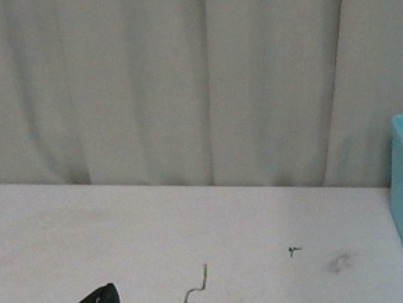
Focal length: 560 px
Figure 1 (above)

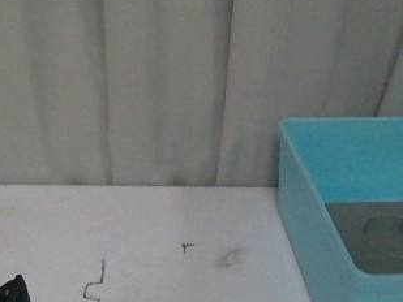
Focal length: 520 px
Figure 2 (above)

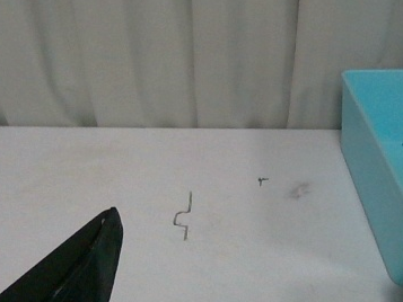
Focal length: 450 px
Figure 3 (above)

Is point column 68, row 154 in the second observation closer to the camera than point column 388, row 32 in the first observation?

no

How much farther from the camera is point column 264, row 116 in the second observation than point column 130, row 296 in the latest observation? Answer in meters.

0.146 meters

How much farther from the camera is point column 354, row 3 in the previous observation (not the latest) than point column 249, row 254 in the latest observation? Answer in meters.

0.076 meters

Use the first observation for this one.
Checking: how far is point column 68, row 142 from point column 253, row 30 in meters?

0.234 meters

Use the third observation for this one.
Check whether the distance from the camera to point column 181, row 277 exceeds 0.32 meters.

yes

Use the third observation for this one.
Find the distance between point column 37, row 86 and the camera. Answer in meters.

0.583 meters

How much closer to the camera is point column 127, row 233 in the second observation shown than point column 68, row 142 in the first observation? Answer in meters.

0.079 meters

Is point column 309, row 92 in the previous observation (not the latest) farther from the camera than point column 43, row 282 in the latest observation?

yes

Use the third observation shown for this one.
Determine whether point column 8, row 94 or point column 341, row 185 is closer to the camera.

point column 341, row 185

